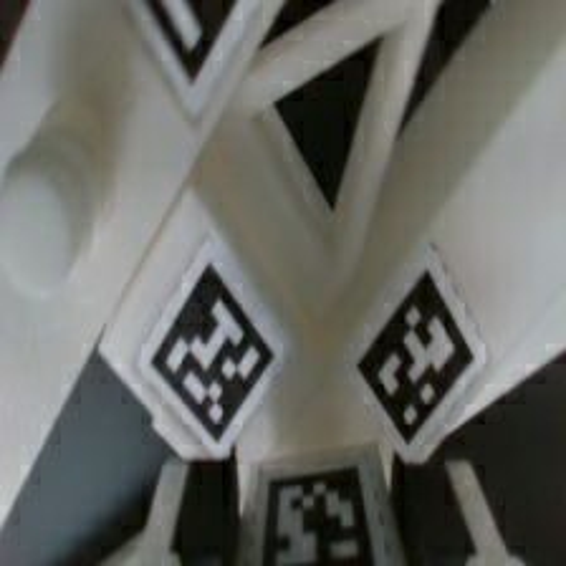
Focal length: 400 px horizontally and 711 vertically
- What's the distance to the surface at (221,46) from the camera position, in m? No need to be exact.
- 0.08 metres
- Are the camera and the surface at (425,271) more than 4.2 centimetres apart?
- yes
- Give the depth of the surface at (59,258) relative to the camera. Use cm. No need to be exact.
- 7 centimetres
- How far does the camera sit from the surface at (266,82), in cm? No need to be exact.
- 9 centimetres
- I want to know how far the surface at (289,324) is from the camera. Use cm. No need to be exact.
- 9 centimetres
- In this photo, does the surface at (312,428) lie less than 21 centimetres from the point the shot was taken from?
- yes
